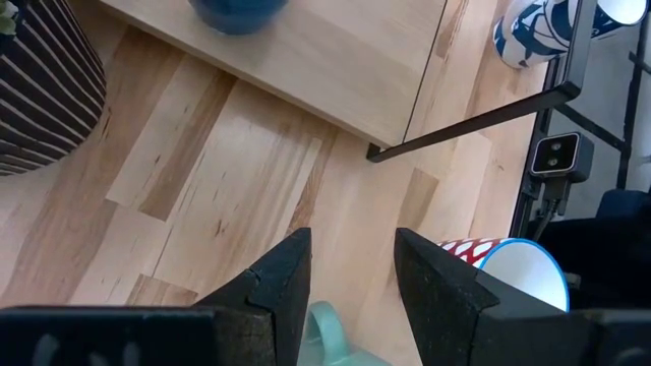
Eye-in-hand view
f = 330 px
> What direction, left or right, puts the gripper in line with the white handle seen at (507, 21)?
Right.
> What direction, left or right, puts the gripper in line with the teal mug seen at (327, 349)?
Left.
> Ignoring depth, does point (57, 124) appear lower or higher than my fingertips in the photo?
Higher.
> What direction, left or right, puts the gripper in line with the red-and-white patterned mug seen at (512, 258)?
Right.
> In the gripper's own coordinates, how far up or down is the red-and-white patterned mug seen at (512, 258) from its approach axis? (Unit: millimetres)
Down by 73 millimetres.
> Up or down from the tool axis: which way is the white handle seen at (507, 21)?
Up.
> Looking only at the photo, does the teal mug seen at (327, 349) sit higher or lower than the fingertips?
Lower.
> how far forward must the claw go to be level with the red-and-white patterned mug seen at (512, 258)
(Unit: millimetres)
Approx. 106 millimetres.
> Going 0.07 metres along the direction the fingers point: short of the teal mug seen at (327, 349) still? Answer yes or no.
No.
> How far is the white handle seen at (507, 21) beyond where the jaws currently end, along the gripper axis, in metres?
Approx. 0.299 metres.
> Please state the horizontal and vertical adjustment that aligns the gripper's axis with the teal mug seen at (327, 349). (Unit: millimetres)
Left by 11 millimetres / down by 99 millimetres.
